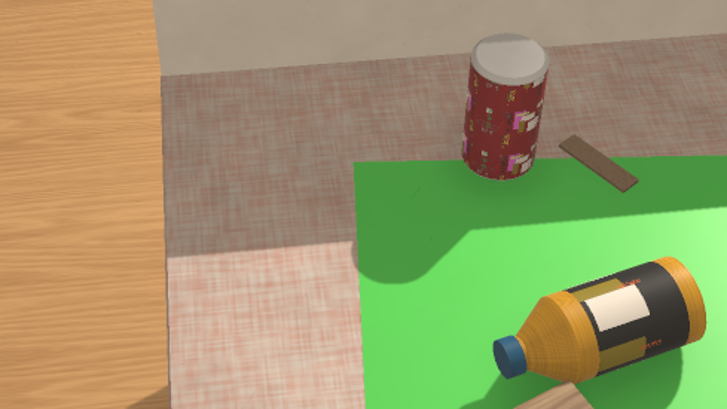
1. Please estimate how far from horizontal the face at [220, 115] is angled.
0 degrees
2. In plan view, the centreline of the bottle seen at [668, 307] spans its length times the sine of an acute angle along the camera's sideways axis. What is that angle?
67 degrees
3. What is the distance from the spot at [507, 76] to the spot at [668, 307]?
22.8 cm
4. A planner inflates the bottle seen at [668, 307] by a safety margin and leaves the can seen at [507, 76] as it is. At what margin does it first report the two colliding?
15.4 cm
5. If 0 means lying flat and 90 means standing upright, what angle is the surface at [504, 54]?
0 degrees
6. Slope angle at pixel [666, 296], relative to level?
24 degrees
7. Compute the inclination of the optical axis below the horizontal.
47 degrees
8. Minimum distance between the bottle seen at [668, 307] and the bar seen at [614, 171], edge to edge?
11.6 cm
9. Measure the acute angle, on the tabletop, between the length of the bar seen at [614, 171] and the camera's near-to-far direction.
42 degrees
